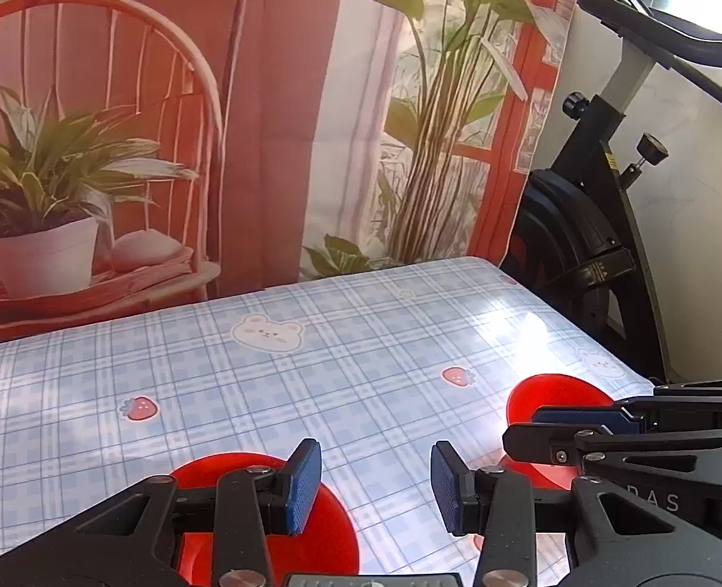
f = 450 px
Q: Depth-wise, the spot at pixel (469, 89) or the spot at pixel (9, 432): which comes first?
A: the spot at pixel (9, 432)
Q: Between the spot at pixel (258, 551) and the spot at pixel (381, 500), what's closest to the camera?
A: the spot at pixel (258, 551)
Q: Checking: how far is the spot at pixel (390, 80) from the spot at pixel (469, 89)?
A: 0.126 meters
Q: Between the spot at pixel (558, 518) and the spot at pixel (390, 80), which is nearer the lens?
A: the spot at pixel (558, 518)
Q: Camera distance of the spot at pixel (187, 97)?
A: 0.418 meters
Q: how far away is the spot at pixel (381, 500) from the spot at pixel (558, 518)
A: 0.224 meters
